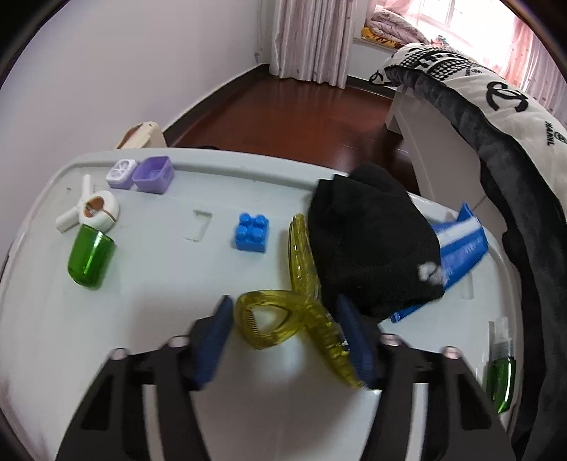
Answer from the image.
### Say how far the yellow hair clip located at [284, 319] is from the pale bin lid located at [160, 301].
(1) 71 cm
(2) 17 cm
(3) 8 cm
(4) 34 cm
(3) 8 cm

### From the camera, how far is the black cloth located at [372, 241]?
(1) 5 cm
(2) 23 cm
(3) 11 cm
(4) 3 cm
(3) 11 cm

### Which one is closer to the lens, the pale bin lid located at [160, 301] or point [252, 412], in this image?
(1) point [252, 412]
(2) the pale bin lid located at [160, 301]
(1) point [252, 412]

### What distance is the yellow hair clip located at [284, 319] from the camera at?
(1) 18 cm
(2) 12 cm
(2) 12 cm

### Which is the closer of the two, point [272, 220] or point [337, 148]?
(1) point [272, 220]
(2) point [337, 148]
(1) point [272, 220]

